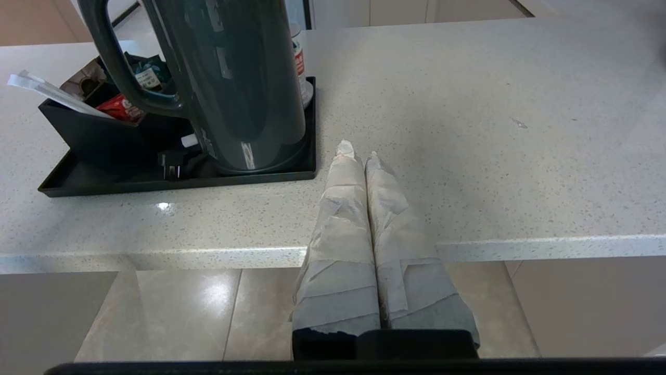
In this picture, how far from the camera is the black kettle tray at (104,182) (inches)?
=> I'd say 16.1 inches.
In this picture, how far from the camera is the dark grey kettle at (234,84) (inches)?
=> I'd say 12.9 inches.
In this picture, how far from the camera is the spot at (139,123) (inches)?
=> I'd say 16.7 inches.
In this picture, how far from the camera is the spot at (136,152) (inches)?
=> I'd say 17.4 inches.
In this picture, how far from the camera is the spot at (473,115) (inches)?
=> I'd say 18.7 inches.
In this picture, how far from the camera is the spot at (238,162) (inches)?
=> I'd say 15.6 inches.
